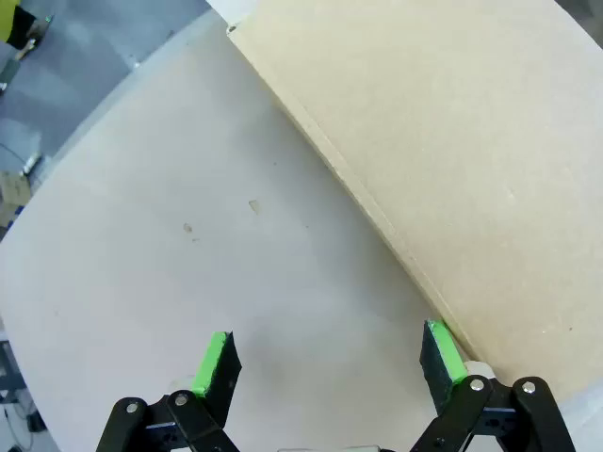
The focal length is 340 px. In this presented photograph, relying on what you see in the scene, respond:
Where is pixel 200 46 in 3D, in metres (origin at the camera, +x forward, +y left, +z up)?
(0.292, 0.099, 0.181)

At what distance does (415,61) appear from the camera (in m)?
0.119

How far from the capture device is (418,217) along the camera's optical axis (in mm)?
134

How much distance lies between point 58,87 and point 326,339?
201.8 cm

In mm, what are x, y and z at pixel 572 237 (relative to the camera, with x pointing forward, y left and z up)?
(107, -109, -3)

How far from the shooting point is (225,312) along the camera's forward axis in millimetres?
251

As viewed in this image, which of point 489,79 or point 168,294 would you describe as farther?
point 168,294

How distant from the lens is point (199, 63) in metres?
0.288

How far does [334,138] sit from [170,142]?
19.4 centimetres

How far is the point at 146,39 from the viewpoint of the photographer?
1.359 meters

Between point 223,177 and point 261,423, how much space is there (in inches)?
7.72

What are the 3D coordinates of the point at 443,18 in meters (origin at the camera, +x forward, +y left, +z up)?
(0.115, -0.059, 0.089)

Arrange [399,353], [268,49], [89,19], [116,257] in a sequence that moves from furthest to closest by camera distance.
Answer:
[89,19], [116,257], [399,353], [268,49]

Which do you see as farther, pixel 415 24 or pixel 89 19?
pixel 89 19

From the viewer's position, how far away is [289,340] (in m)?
0.240

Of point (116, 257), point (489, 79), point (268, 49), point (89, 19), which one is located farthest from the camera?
point (89, 19)

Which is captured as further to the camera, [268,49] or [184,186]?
[184,186]

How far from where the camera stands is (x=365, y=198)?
0.142 metres

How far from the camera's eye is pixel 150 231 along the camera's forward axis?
0.897ft

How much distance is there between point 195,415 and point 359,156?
113mm

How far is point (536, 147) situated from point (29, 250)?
1.492 feet

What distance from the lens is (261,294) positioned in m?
0.248

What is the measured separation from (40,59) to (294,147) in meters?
2.353
